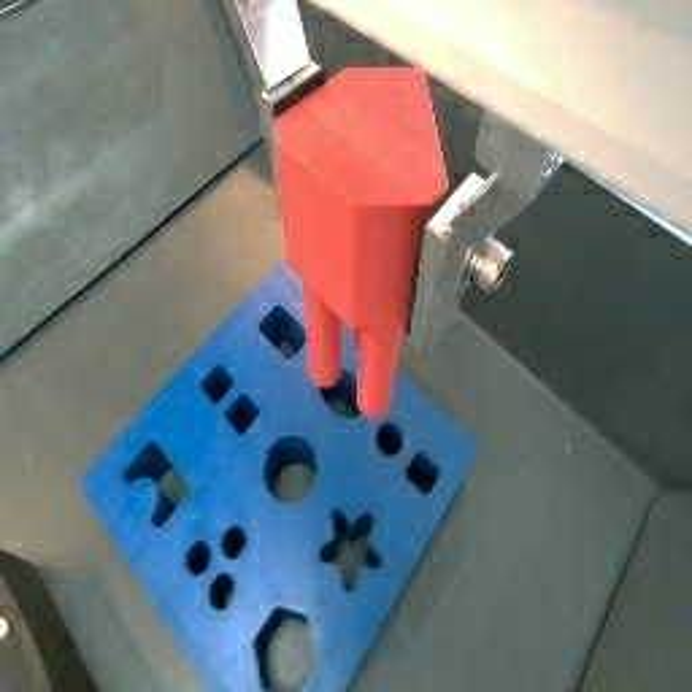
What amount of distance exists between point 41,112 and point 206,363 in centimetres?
25.0

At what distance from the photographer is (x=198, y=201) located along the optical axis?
52.6 cm

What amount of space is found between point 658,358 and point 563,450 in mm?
103

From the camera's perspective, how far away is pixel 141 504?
32.4cm

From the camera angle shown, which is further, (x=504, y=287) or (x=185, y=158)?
(x=185, y=158)

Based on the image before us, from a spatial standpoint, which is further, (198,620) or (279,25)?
(198,620)

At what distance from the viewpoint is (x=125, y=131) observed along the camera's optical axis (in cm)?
46.1

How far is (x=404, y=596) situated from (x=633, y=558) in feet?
0.643

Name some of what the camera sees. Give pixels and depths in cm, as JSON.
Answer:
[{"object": "blue board", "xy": [409, 569], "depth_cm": 30.6}]

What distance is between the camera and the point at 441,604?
34.2 cm

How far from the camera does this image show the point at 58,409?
0.412m

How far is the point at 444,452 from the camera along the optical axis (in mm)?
342

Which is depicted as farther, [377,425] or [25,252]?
[25,252]

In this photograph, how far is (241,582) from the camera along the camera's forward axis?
0.302 metres

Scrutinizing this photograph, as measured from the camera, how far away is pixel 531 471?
0.386 meters

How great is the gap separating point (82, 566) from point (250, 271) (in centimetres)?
26.7

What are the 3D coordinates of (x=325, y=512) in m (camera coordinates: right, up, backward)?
(-0.010, -0.095, -0.322)

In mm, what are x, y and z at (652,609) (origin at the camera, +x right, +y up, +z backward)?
(250, -157, -332)
